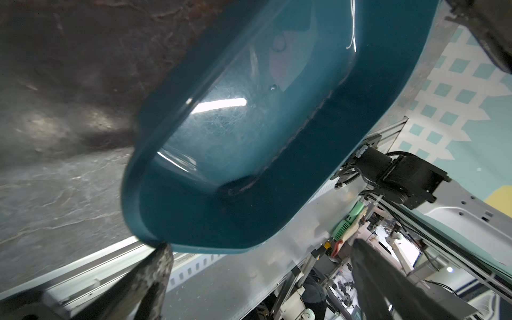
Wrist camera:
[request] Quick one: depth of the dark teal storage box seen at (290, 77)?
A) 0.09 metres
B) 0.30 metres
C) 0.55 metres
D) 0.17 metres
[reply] D
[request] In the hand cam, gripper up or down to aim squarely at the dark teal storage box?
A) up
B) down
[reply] A
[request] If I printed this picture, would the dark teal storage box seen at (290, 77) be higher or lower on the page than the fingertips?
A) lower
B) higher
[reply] B
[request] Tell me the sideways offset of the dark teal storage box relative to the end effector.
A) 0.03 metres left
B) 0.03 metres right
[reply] B
